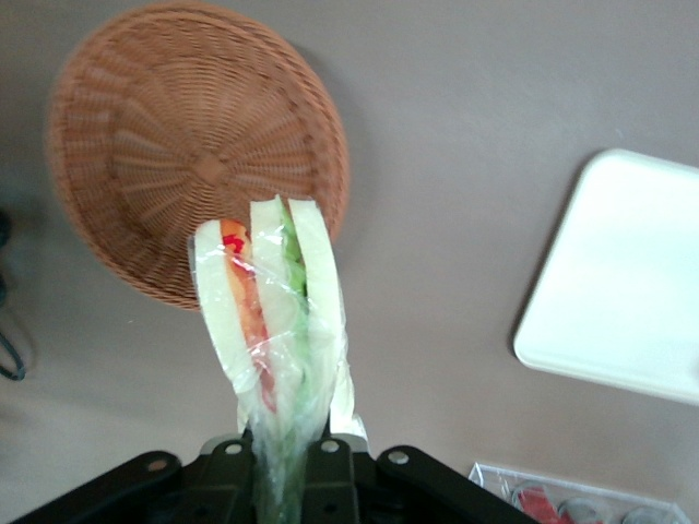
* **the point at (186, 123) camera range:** 431 millimetres
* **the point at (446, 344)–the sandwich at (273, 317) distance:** 419 millimetres
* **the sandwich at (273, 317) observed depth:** 141 millimetres
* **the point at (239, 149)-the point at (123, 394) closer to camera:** the point at (239, 149)
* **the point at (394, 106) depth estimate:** 434 millimetres
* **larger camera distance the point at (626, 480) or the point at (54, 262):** the point at (626, 480)
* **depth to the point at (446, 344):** 527 millimetres
